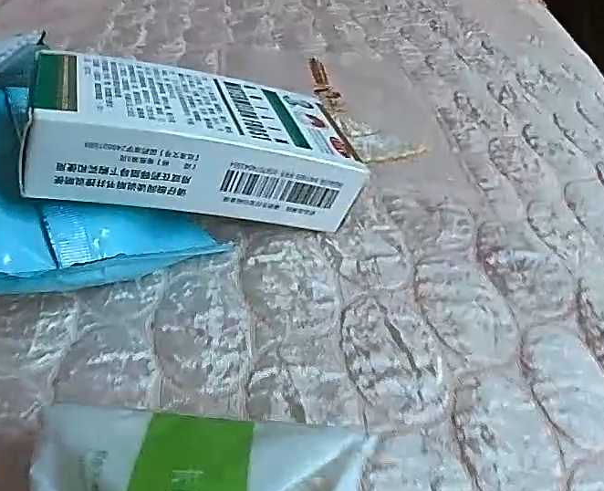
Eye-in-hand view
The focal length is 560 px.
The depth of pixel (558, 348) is 16 centimetres.
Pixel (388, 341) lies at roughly 16 centimetres from the camera.
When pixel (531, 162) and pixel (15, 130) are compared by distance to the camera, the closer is pixel (15, 130).
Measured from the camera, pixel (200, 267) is 18 centimetres away.
